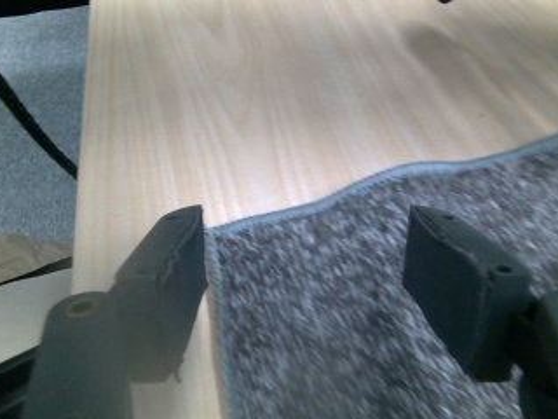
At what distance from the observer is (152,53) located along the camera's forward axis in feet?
0.656

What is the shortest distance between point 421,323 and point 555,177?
0.283 ft

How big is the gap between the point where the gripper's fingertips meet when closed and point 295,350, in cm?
3.8

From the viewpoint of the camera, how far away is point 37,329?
7.28 inches

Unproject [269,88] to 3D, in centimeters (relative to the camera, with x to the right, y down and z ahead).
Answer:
(-0.5, -5.8, 18.2)

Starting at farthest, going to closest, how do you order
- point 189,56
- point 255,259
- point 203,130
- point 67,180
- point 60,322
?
1. point 67,180
2. point 189,56
3. point 203,130
4. point 255,259
5. point 60,322

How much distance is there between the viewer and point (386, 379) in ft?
0.370

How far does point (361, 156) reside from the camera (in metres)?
0.159

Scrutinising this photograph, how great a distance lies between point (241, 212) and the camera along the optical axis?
146 mm

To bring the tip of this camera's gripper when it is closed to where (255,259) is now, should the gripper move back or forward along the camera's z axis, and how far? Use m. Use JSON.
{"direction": "forward", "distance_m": 0.023}

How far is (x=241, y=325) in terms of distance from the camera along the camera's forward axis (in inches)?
4.83

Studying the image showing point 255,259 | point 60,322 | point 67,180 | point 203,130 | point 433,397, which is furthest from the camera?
point 67,180

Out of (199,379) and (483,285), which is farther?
(199,379)

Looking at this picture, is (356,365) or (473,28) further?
(473,28)

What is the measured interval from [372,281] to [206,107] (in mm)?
109

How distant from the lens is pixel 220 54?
0.198 m

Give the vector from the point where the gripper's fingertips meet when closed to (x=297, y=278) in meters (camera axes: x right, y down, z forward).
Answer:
(-0.001, 0.017, 0.018)

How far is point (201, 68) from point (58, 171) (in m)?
0.946

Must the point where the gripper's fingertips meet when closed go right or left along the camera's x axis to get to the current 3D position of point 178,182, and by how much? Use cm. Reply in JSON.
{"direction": "left", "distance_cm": 4.8}

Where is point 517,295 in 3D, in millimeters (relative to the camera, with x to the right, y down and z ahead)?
(42, 15, 67)

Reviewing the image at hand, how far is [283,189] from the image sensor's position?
0.495 feet

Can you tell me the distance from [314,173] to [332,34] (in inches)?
3.77

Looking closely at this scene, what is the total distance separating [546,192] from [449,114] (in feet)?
0.167

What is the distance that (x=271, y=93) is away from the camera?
0.181 meters

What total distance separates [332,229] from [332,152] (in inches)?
1.46

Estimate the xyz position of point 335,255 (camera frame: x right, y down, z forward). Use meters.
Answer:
(0.020, 0.016, 0.135)

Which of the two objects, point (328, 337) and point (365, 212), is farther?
point (365, 212)
